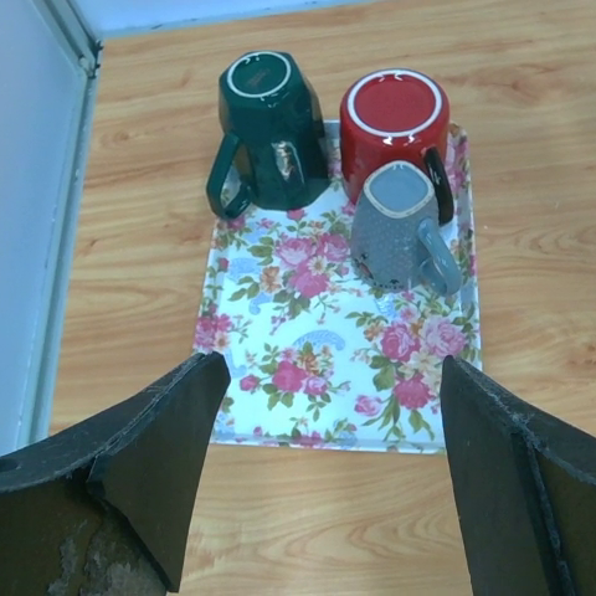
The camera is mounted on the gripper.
If the red mug gets towed away from the middle of the image, which side goes last, left or right? Left.
Right or left: which direction should I push the red mug to widen its gap from the photo's centre line? Right.
